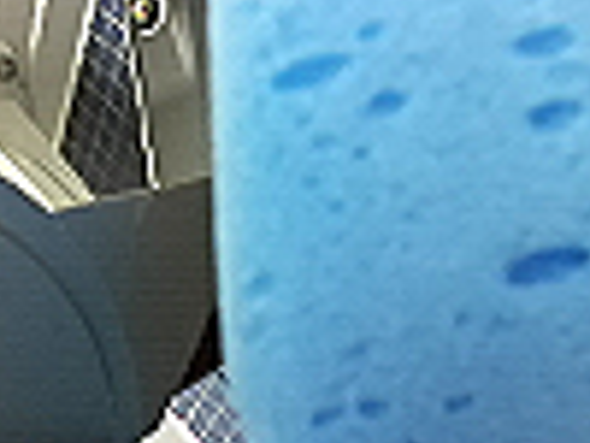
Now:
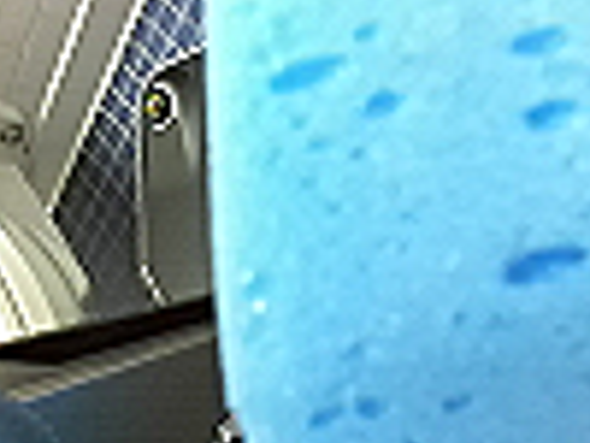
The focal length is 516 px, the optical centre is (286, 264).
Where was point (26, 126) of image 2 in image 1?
[18, 61]
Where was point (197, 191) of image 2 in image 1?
[198, 95]
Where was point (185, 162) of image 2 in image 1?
[181, 67]
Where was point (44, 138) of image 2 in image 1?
[38, 72]
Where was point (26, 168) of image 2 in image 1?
[26, 103]
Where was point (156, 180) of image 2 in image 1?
[155, 86]
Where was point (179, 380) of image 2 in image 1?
[191, 210]
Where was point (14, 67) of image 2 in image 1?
out of view
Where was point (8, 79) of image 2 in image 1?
out of view
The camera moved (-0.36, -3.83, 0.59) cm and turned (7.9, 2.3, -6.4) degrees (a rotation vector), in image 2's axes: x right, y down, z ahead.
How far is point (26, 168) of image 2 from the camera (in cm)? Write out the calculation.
In image 1: (26, 103)
Lens distortion: small
Corrected for the turn = (26, 103) rotated by (-7.9, -2.3, 6.4) degrees = (25, 148)
Shift in y = 148 - 168 = -20 px
Pixels from centre = 148 - 264 = -116 px
Depth = (focal length · move down - pixels from centre · move ahead) / shift = (516 · (-3.83) - (-116) · 0.59) / (-20) = (-1976.28 - (-68.44)) / (-20) = -1907.84 / (-20) = 95.4 cm
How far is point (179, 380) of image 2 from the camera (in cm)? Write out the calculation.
In image 1: (191, 210)
Lens distortion: small
Corrected for the turn = (191, 210) rotated by (-7.9, -2.3, 6.4) degrees = (173, 270)
Shift in y = 270 - 380 = -110 px
Pixels from centre = 270 - 264 = 6 px
Depth = (focal length · move down - pixels from centre · move ahead) / shift = (516 · (-3.83) - 6 · 0.59) / (-110) = (-1976.28 - 3.54) / (-110) = -1979.82 / (-110) = 18.0 cm
